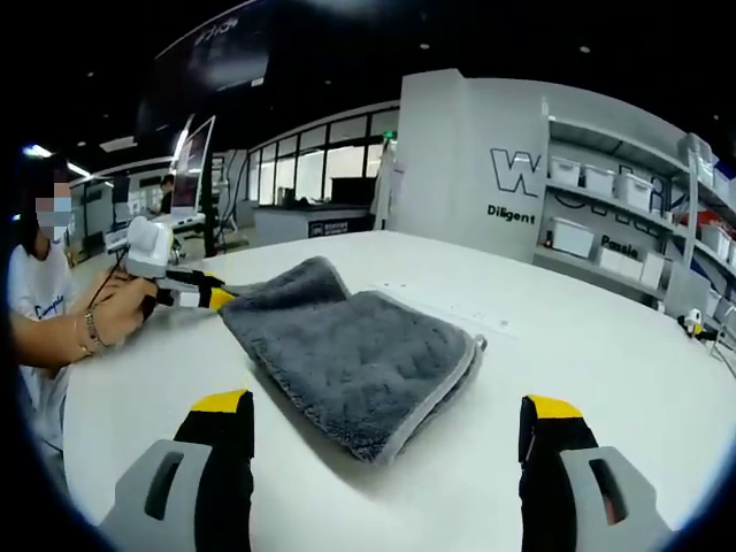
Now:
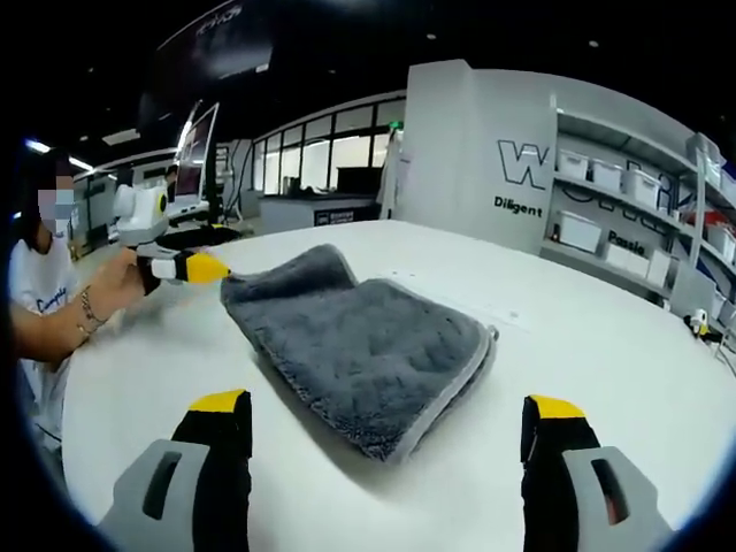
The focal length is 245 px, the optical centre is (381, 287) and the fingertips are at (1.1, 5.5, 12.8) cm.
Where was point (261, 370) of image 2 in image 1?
[257, 379]
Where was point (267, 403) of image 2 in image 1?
[264, 409]
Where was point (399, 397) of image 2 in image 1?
[386, 402]
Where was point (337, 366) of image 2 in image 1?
[329, 374]
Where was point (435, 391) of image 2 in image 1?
[420, 397]
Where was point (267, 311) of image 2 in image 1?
[263, 322]
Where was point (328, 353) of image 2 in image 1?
[320, 362]
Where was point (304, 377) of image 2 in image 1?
[297, 385]
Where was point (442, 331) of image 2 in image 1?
[429, 341]
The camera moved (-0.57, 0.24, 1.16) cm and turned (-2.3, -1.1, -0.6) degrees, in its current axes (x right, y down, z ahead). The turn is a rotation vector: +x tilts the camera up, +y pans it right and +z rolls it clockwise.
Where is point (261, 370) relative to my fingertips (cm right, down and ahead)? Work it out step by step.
In image 1: (257, 379)
Lens distortion: too large to triangulate
Estimated depth ≈ 19.9 cm
Right of the camera ≈ -11.2 cm
Down from the camera ≈ 7.8 cm
From the fingertips = (right, down, depth) − fingertips = (-11.2, 7.8, 19.9) − (1.1, 5.5, 12.8) = (-12.3, 2.3, 7.1) cm
Between the fingers? no
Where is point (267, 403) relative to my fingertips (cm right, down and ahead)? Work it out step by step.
In image 1: (264, 409)
Lens distortion: too large to triangulate
Estimated depth ≈ 16.7 cm
Right of the camera ≈ -9.3 cm
Down from the camera ≈ 9.4 cm
From the fingertips = (right, down, depth) − fingertips = (-9.3, 9.4, 16.7) − (1.1, 5.5, 12.8) = (-10.4, 3.9, 3.9) cm
Between the fingers? no
